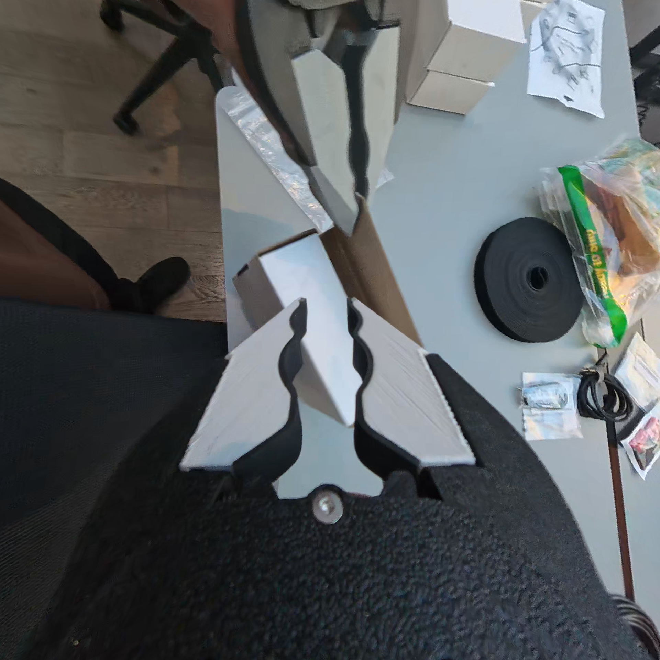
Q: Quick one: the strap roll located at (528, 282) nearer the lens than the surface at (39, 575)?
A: No.
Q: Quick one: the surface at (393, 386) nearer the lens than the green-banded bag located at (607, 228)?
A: Yes.
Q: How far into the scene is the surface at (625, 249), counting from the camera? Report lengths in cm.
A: 40.5 centimetres.
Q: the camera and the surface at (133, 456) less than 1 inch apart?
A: No.
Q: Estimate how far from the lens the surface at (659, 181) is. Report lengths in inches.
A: 15.2 inches.
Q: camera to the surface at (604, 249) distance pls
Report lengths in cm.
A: 40.9 centimetres.
